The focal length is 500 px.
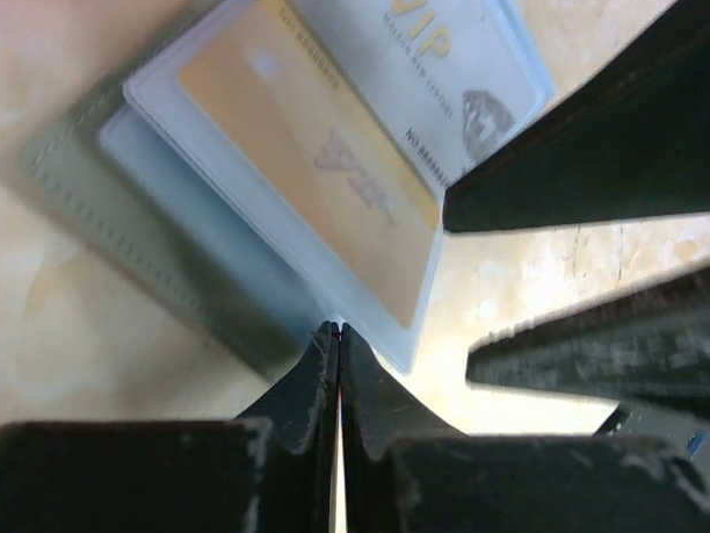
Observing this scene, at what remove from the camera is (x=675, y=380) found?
0.296 feet

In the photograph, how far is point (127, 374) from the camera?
12.4cm

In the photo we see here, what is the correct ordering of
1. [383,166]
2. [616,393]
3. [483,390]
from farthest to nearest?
[483,390] → [383,166] → [616,393]

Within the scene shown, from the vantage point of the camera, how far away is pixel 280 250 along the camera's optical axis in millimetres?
118

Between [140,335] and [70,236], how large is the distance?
0.03m

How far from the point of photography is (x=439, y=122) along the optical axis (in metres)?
0.16

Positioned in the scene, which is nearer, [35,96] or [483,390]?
[35,96]

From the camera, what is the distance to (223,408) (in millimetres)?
139

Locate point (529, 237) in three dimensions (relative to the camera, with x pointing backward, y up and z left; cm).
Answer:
(-21.2, 1.2, -7.3)

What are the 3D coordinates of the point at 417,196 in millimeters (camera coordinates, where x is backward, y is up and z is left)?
(-158, 22, -19)

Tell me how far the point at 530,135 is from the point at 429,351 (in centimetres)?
9.8

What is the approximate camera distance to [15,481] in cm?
3.2

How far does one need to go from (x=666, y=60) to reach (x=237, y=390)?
0.411ft

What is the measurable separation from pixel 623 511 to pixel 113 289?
0.12m

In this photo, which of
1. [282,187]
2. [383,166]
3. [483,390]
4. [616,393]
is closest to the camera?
[616,393]

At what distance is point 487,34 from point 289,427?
147mm

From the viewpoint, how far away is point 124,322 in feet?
0.41

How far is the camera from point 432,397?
186 millimetres

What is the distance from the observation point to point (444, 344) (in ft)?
0.62

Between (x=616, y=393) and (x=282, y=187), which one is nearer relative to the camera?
(x=616, y=393)

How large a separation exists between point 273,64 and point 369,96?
0.04 m

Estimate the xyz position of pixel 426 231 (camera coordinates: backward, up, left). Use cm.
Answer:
(-15.8, 1.1, -2.2)

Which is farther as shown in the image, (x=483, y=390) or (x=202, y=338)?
(x=483, y=390)
